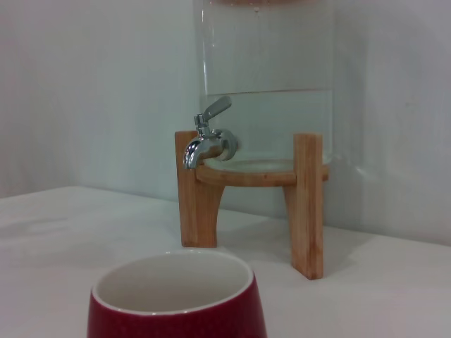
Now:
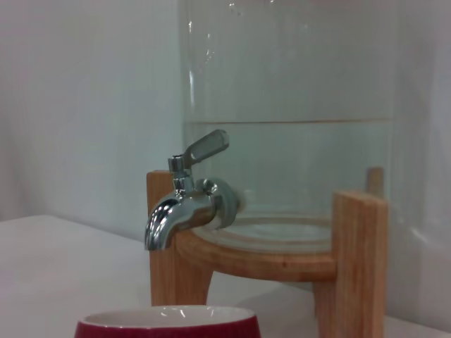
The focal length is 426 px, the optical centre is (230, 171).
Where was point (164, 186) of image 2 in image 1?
[186, 139]
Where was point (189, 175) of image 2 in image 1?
[207, 126]
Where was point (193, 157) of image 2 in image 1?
[210, 114]
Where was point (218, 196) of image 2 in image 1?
[225, 140]
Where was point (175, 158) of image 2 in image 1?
[198, 115]
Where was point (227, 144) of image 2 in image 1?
[230, 104]
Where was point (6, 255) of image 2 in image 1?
[56, 210]
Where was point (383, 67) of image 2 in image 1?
[333, 56]
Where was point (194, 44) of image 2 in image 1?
[206, 46]
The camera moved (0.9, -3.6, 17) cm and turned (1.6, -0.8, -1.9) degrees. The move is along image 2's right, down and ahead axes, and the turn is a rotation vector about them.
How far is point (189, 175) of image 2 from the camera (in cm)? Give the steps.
Same point in image 1: (207, 126)
Lens distortion: small
Without the rotation = (207, 126) rotated by (-1.6, 0.8, 1.9) degrees = (214, 137)
Parallax in y = 137 - 175 = -38 px
Pixels from centre = 137 - 171 = -34 px
Depth = (focal length × move down - pixels from centre × move ahead) / parallax = (426 × (-3.6) - (-34) × 17) / (-38) = (-1533.6 - (-578)) / (-38) = -955.6 / (-38) = 25.1 cm
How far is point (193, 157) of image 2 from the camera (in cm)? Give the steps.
Same point in image 1: (210, 114)
Lens distortion: small
Without the rotation = (210, 114) rotated by (-1.6, 0.8, 1.9) degrees = (218, 126)
Parallax in y = 126 - 157 = -31 px
Pixels from centre = 126 - 171 = -45 px
Depth = (focal length × move down - pixels from centre × move ahead) / parallax = (426 × (-3.6) - (-45) × 17) / (-31) = (-1533.6 - (-765)) / (-31) = -768.6 / (-31) = 24.8 cm
